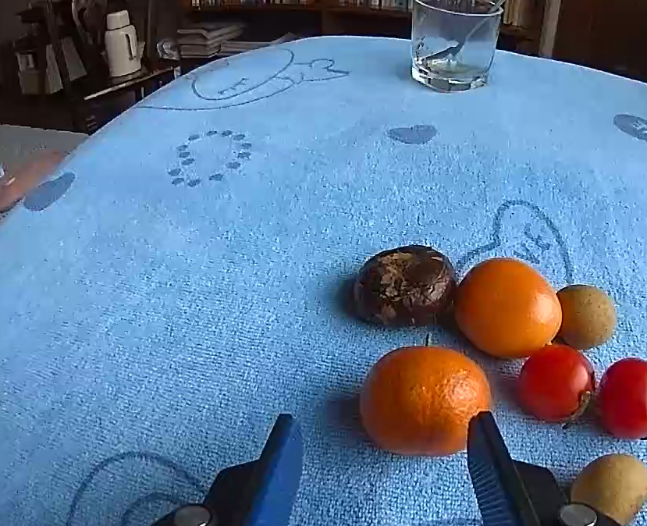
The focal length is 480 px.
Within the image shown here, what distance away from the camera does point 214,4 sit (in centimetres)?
196.6

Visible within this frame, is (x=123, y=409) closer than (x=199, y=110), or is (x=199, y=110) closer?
(x=123, y=409)

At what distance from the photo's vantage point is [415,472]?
0.141 m

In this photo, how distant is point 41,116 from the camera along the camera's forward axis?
7.832ft

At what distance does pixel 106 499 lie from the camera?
0.436ft

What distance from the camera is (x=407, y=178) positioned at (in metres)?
0.262

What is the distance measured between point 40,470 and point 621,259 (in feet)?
0.905

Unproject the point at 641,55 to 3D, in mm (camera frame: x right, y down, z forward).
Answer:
(1151, -814, 1385)

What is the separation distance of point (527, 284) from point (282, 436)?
10.7 centimetres

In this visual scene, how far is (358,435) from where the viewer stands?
0.152 metres

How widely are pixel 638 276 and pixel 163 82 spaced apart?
1.972 meters

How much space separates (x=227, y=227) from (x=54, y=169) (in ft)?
0.491

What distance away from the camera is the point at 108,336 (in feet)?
0.602

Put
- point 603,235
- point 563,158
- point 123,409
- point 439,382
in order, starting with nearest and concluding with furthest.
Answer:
point 439,382 → point 123,409 → point 603,235 → point 563,158

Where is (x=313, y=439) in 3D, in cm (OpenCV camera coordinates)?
(-0.4, 5.8, 15.2)

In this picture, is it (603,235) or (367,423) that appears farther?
(603,235)

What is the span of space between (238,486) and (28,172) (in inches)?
49.25

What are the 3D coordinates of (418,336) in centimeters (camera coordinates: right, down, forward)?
(3.7, 2.9, 18.4)

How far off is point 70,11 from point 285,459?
229.8cm

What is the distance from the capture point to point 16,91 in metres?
2.910

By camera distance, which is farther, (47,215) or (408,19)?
(408,19)

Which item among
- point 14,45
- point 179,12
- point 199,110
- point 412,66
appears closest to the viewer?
point 199,110

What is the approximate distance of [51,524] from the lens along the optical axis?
4.84 inches
